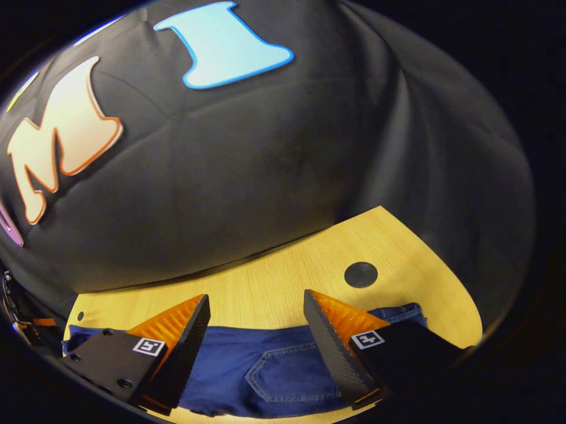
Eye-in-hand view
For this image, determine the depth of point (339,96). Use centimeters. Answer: 28
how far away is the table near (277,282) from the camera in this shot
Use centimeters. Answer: 34
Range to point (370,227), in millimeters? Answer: 396
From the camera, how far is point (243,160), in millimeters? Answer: 274
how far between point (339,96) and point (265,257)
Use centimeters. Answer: 41
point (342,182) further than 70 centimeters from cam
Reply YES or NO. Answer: NO
